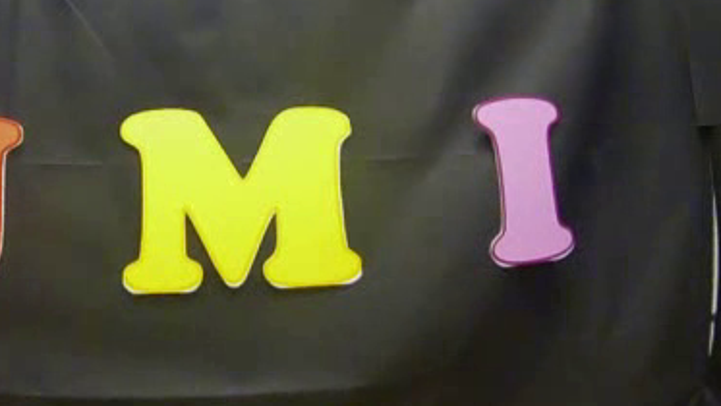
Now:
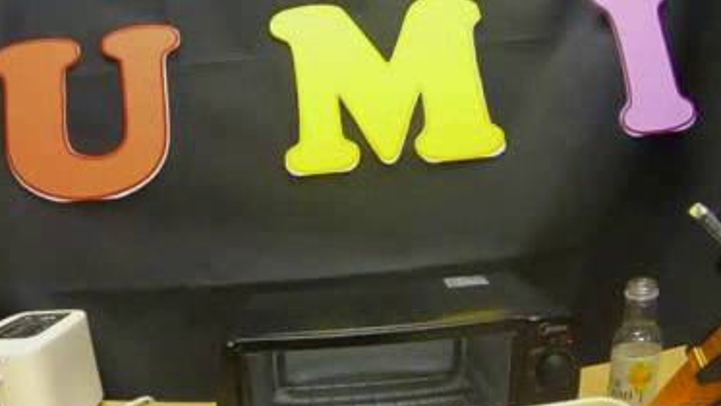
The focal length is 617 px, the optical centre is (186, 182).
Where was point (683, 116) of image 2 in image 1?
[559, 246]
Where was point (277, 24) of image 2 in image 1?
[128, 127]
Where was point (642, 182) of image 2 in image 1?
[510, 309]
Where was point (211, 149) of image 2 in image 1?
[46, 257]
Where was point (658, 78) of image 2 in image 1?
[537, 205]
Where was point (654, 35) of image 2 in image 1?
[539, 159]
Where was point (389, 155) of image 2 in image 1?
[234, 278]
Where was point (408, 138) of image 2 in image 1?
[257, 260]
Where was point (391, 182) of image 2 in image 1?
[234, 305]
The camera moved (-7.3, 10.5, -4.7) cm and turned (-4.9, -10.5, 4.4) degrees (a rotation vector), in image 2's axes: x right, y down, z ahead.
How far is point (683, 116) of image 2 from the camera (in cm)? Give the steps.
In image 1: (559, 246)
Lens distortion: too large to triangulate
Depth ≈ 72.4 cm
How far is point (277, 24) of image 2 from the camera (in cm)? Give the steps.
In image 1: (128, 127)
Lens distortion: too large to triangulate
Depth ≈ 87.7 cm
